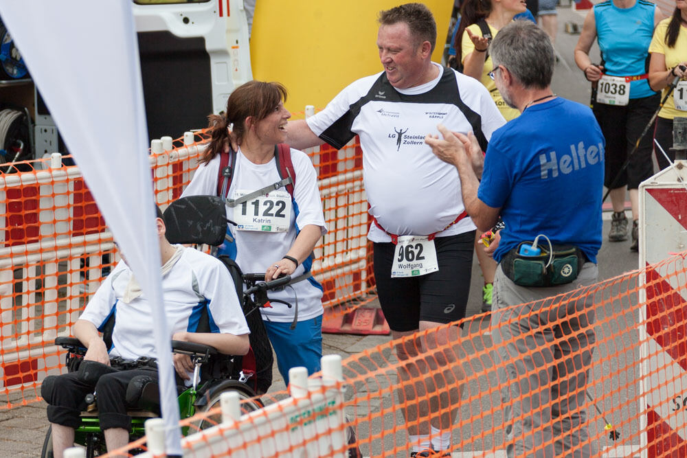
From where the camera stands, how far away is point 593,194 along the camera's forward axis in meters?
8.09

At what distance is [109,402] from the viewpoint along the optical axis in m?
7.72

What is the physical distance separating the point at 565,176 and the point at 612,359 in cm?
366

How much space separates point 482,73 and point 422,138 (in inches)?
167

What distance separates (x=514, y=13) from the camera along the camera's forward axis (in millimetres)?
13562

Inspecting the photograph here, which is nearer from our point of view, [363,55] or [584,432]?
[584,432]

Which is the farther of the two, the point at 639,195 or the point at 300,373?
the point at 639,195

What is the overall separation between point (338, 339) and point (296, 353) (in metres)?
3.95

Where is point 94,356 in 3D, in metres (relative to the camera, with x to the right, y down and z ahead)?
(-1.03, 0.53, 8.30)

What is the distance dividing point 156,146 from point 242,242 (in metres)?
2.86

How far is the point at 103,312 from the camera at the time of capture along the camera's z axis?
8742mm

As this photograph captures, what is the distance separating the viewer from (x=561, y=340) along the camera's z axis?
790 centimetres

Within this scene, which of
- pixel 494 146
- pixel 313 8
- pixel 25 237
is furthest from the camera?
pixel 313 8

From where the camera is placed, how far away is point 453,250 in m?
9.52

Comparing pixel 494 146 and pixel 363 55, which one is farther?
pixel 363 55

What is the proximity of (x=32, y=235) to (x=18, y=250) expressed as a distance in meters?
0.18

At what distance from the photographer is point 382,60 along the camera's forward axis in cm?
943

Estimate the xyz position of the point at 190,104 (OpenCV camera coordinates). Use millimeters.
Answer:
(-1218, -991, 16031)

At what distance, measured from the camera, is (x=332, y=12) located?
14773 millimetres

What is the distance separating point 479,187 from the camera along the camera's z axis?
26.6 feet

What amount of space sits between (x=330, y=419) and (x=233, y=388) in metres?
2.34

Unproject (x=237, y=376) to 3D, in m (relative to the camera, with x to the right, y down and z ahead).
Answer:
(-0.46, 0.64, 8.66)

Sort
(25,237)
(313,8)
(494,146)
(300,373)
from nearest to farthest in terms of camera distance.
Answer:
1. (300,373)
2. (494,146)
3. (25,237)
4. (313,8)
